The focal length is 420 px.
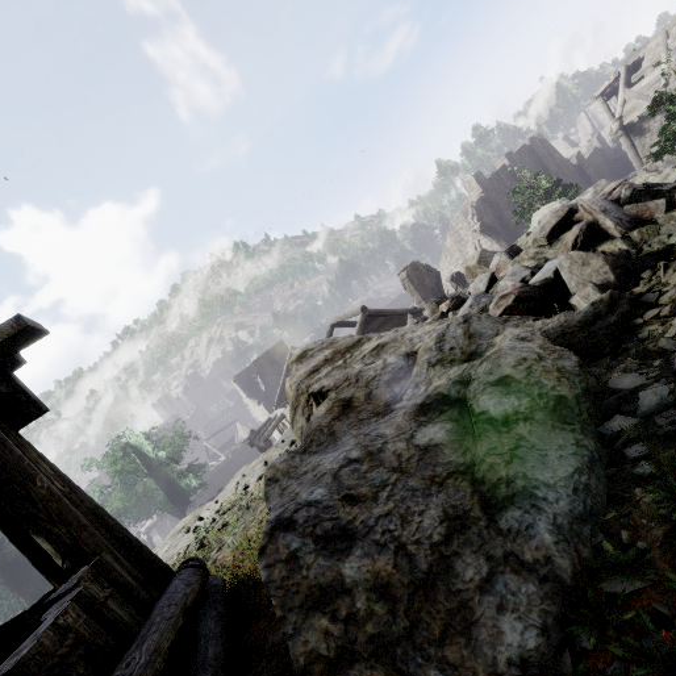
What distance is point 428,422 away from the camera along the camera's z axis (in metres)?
2.69

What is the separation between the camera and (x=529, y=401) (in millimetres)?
2415

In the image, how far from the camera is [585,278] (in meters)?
4.22

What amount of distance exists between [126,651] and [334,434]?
65.3 inches

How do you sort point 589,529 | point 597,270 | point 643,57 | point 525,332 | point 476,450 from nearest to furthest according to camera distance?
point 589,529 → point 476,450 → point 525,332 → point 597,270 → point 643,57

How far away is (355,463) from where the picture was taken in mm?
2387

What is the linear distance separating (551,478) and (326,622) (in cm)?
125

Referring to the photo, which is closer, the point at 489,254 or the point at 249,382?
the point at 489,254

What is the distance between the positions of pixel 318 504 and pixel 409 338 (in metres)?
2.73

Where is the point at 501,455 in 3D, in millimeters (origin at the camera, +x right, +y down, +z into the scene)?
(860, 622, 2179)

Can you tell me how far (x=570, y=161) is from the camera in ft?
144

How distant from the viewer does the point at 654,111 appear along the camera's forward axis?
552 inches

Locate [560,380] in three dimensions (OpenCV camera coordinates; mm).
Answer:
(1361, 267, 2560)

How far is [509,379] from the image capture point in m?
2.57

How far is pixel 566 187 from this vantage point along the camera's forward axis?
23.9m

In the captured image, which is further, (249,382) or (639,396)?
(249,382)

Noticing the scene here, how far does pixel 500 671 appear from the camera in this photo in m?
1.46

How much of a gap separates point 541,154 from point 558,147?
153 ft

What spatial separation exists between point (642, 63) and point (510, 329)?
33.7 meters

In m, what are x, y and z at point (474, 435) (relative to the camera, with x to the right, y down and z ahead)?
(0.78, 0.56, 2.37)

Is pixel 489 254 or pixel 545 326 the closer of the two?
pixel 545 326

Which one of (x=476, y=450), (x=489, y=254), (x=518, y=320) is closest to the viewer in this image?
(x=476, y=450)

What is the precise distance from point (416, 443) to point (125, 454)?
1379 inches
